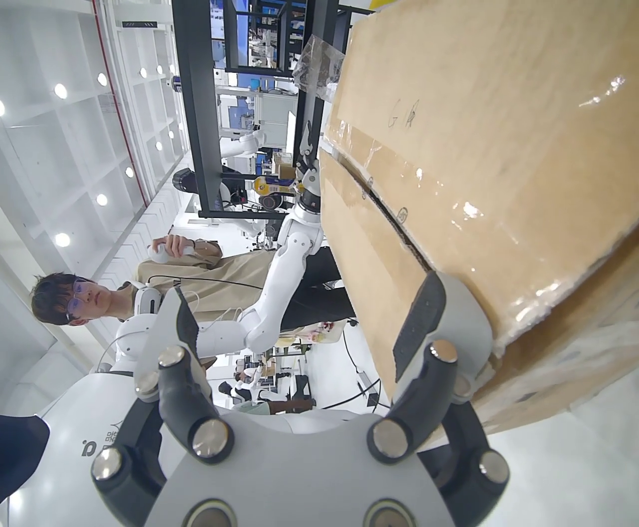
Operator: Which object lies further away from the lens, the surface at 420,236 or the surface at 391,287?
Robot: surface at 391,287
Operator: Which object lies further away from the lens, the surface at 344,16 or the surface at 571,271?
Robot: surface at 344,16
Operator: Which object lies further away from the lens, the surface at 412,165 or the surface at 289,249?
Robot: surface at 289,249
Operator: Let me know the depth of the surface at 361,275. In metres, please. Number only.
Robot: 0.212
